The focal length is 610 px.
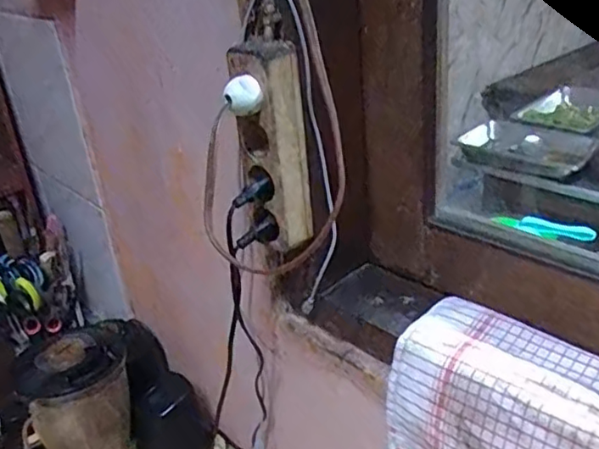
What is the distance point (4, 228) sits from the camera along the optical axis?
3.835ft

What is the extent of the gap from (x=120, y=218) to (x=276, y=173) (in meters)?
0.571

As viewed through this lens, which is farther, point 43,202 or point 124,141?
point 43,202

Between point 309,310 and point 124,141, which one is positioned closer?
point 309,310

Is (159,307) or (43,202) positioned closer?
(159,307)

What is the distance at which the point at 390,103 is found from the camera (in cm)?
63.5

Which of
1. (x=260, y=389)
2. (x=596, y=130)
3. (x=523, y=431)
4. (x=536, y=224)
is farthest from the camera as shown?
(x=596, y=130)

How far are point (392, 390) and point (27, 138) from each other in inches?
35.41

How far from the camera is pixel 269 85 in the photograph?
549 mm

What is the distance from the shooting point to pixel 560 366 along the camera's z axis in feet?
1.714

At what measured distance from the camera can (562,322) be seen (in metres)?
0.556

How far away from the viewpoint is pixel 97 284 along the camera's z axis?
120.5cm

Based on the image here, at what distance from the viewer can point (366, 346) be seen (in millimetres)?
615

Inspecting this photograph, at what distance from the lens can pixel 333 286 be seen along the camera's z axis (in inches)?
26.53

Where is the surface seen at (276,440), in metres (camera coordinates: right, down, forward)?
(-0.032, 0.302, 0.854)

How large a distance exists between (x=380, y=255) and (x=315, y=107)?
0.212 m

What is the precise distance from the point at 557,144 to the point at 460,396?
150.7 centimetres

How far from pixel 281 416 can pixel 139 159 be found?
1.610 feet

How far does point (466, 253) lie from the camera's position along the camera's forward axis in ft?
2.031

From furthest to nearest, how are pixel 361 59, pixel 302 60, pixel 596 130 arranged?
pixel 596 130 → pixel 361 59 → pixel 302 60

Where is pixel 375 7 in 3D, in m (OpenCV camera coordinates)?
(0.074, -0.213, 0.602)

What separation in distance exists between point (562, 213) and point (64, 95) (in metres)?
1.301

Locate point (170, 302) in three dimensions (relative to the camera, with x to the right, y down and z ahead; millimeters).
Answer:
(-225, 137, 1072)
